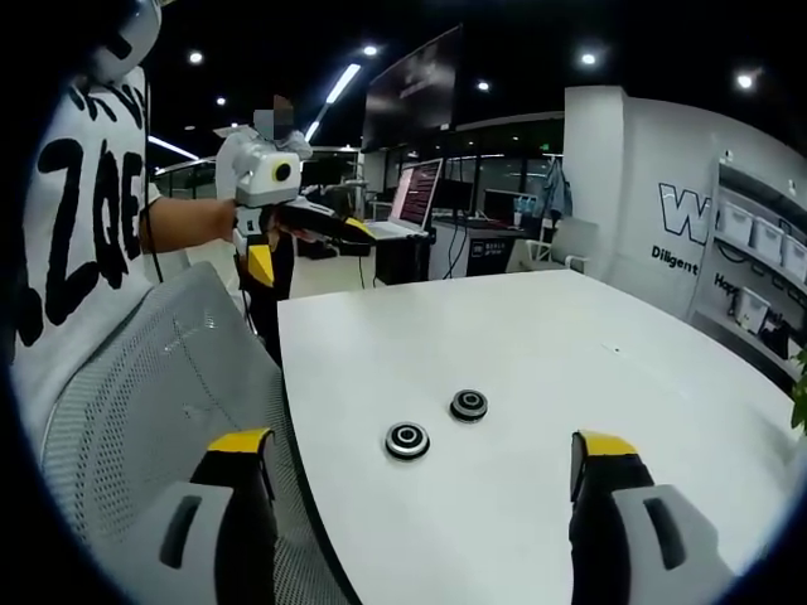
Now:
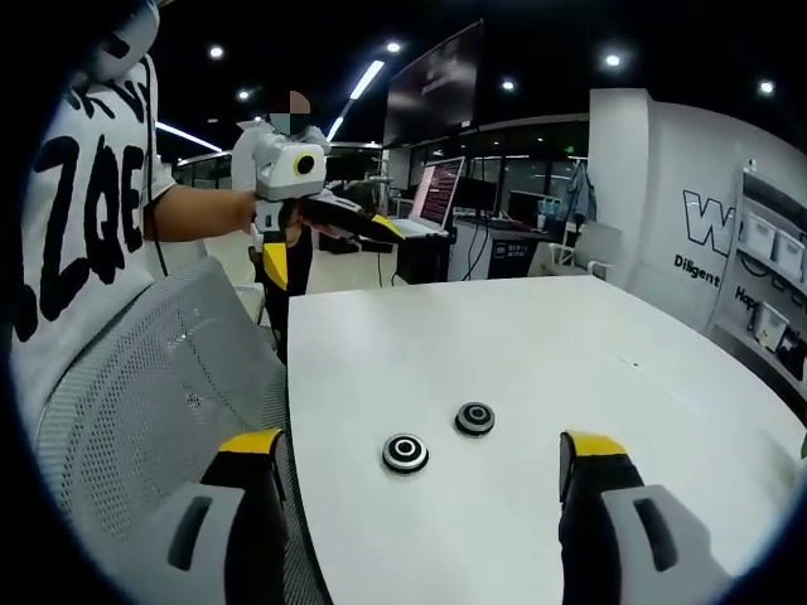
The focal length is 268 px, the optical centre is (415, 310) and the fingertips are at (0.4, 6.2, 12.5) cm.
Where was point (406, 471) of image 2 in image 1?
[409, 457]
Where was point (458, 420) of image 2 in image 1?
[453, 406]
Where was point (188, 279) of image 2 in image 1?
[185, 283]
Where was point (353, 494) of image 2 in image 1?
[361, 482]
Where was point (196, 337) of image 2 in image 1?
[189, 342]
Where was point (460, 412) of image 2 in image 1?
[455, 399]
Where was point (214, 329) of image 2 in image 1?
[209, 333]
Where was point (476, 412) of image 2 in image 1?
[469, 399]
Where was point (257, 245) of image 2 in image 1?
[241, 249]
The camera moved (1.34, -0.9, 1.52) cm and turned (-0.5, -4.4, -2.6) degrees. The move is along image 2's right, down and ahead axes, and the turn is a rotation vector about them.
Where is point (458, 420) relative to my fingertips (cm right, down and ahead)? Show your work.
Match in image 1: (453, 406)
Lens distortion: too large to triangulate
Estimated depth ≈ 27.3 cm
Right of the camera ≈ 4.7 cm
Down from the camera ≈ 12.0 cm
Offset = (right, down, depth) - fingertips = (4.7, 12.0, 27.3) - (0.4, 6.2, 12.5) = (4.3, 5.8, 14.8) cm
Is that point where the fingertips would close? no
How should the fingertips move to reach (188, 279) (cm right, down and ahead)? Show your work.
Match in image 1: (185, 283)
Lens distortion: significant, but it mostly cancels in the depth
With the camera's turn undone = (185, 283) rotated by (0.5, 4.4, 2.6) degrees = (220, 273)
Disparity in x = 220 - 188 = 32 px
Pixels from centre = 220 - 415 = -195 px
Depth = (focal length · move right - pixels from centre · move ahead) / disparity = (268 · 1.34 - (-195) · 1.52) / 32 = (359.12 - (-296.4)) / 32 = 655.52 / 32 = 20.5 cm
Right of the camera ≈ -23.9 cm
Down from the camera ≈ -3.3 cm
Offset = (right, down, depth) - fingertips = (-23.9, -3.3, 20.5) - (0.4, 6.2, 12.5) = (-24.3, -9.5, 8.0) cm
Is that point where the fingertips would close? no
